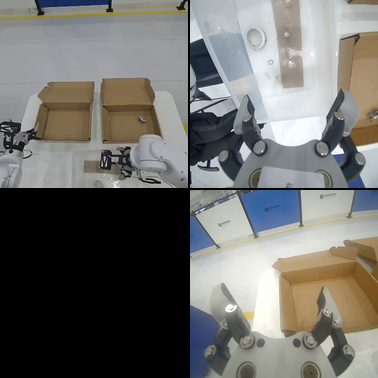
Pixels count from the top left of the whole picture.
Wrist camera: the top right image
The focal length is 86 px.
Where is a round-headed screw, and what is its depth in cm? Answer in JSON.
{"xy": [286, 34], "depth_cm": 19.5}
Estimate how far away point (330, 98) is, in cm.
26.9
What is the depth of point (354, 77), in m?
0.23
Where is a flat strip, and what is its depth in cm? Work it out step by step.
Location: (291, 71)
Endpoints: (277, 44), (301, 42)
Apparent size = √((301 − 277)² + (44 − 42)²) = 24 px
Actual size ≈ 5.9 cm
Distance from the camera = focal length × actual size ÷ apparent size = 86 × 5.9 ÷ 24 = 21.1 cm
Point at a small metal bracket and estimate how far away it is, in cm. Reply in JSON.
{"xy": [376, 114], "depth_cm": 26.8}
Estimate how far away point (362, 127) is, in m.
0.31
